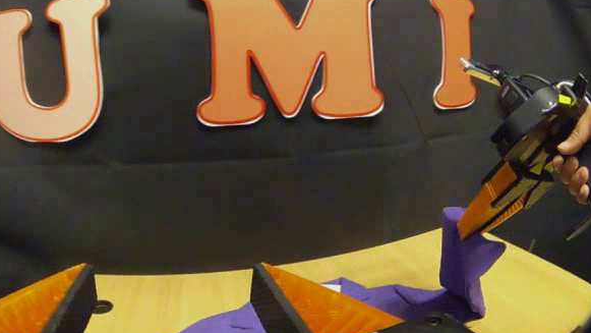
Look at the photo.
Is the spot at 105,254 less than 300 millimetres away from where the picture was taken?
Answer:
nope
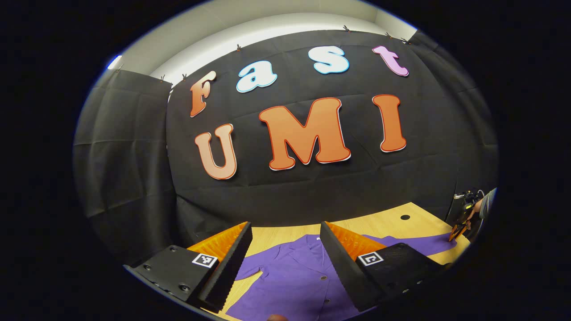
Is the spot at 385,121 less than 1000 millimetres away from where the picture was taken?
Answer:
yep
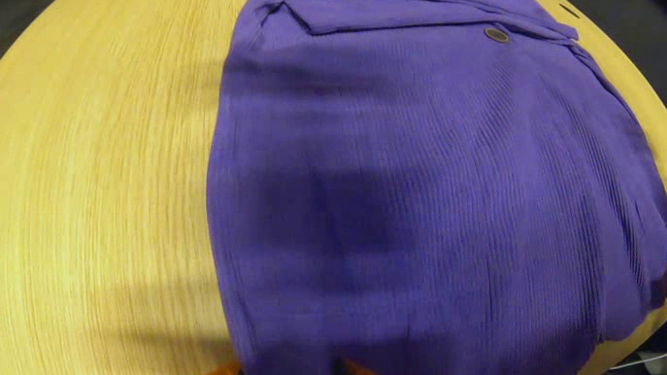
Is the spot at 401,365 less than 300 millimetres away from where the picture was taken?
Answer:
yep
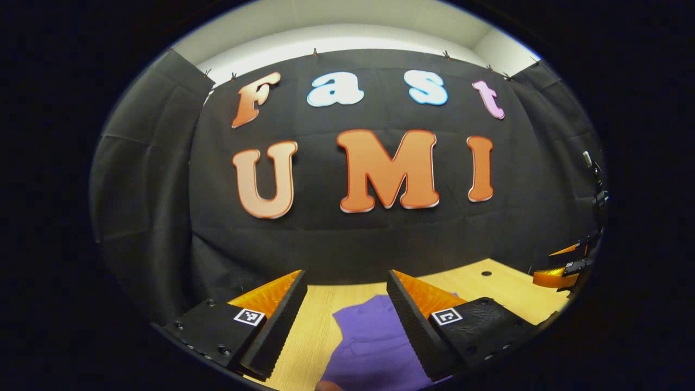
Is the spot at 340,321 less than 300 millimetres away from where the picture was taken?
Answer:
nope
